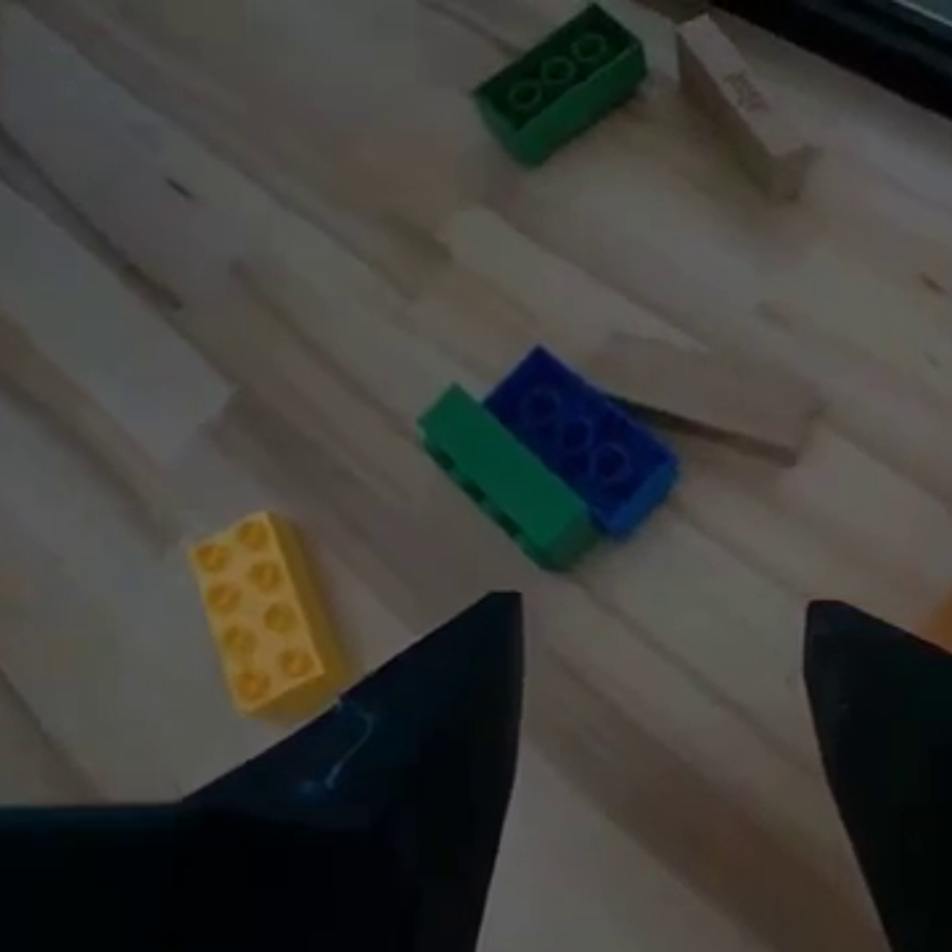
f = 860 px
If the hand sits mid-frame, which side of it, right or left, has less room to spare because of the pale tan wooden block at 717,78?
right
Reading the photo as a north-up map, which of the pale tan wooden block at 717,78 or the green brick at 487,461 would you reach first when walking in from its southern edge?
the green brick
An arrow drawn on the photo from the pale tan wooden block at 717,78 to the green brick at 487,461 points which way horizontally, right or left?
left
